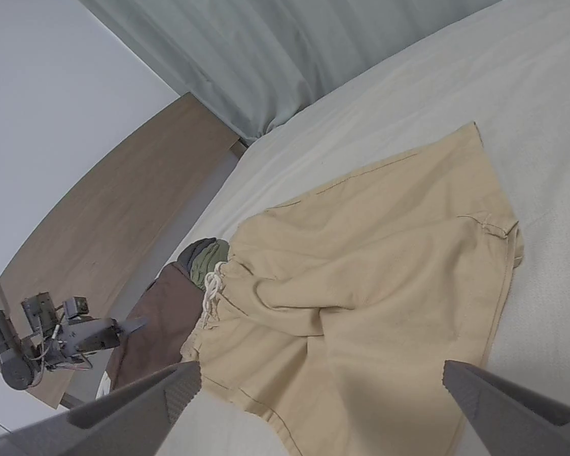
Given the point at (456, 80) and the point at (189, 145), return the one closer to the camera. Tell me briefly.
The point at (456, 80), by the look of it.
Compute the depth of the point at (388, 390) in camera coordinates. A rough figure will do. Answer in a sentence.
It's about 16 centimeters away.
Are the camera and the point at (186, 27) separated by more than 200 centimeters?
no
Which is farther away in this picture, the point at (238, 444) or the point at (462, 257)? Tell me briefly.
The point at (238, 444), by depth.
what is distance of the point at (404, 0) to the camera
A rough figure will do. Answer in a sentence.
I'd estimate 72 centimeters.
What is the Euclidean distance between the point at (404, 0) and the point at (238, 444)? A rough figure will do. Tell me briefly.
Around 128 centimeters.
